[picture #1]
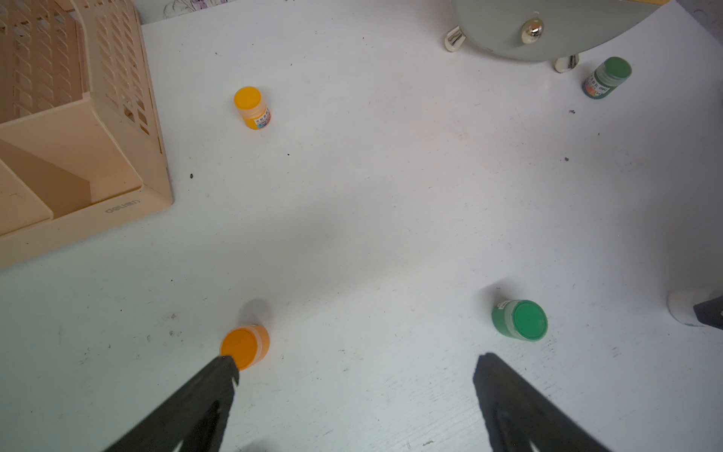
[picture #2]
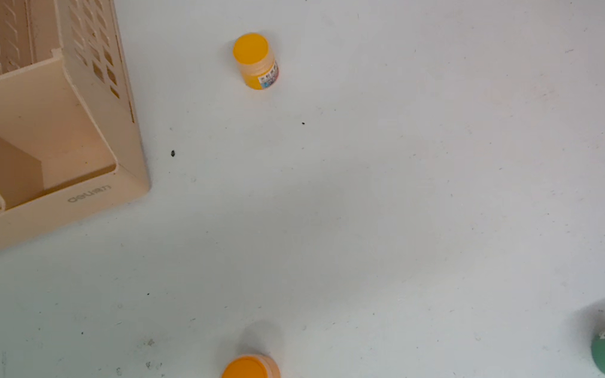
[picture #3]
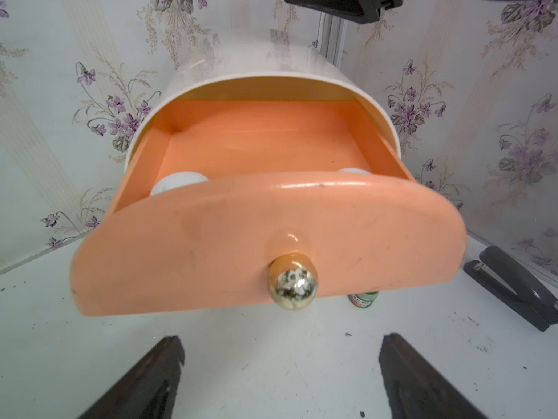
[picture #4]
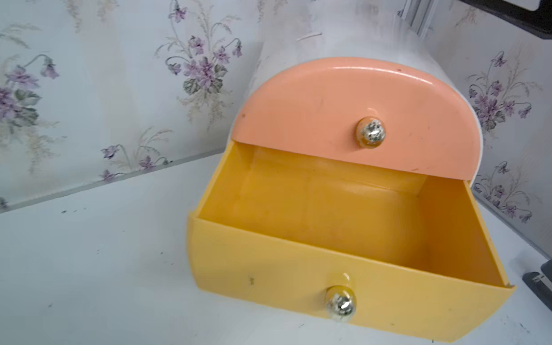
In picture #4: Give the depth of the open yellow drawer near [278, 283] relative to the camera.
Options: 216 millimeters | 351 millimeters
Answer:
216 millimeters
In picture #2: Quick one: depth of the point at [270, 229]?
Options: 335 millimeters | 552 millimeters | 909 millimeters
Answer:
335 millimeters
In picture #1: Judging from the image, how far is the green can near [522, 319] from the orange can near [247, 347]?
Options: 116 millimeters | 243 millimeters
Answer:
243 millimeters
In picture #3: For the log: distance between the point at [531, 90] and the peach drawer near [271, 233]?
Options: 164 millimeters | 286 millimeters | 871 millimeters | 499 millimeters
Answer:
499 millimeters
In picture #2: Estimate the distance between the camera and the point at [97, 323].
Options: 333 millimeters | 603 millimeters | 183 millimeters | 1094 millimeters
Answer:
333 millimeters
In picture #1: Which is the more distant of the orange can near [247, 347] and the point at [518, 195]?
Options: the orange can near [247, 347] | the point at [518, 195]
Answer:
the point at [518, 195]
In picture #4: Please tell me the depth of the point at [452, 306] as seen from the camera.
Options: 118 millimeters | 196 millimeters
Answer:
196 millimeters
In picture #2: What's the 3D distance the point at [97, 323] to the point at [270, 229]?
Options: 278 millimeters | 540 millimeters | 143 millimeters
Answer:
143 millimeters
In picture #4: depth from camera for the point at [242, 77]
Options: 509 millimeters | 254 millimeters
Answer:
509 millimeters
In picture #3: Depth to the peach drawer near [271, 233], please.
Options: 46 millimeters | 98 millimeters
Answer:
98 millimeters
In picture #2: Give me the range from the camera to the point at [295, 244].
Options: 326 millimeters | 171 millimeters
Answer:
326 millimeters
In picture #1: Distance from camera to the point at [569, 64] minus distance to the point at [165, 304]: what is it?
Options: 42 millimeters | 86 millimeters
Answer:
86 millimeters
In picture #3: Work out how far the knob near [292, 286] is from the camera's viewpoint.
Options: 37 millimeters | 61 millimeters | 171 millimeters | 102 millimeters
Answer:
102 millimeters
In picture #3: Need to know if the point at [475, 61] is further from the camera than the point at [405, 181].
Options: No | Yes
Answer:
Yes
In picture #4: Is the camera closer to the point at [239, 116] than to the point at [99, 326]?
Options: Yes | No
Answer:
Yes
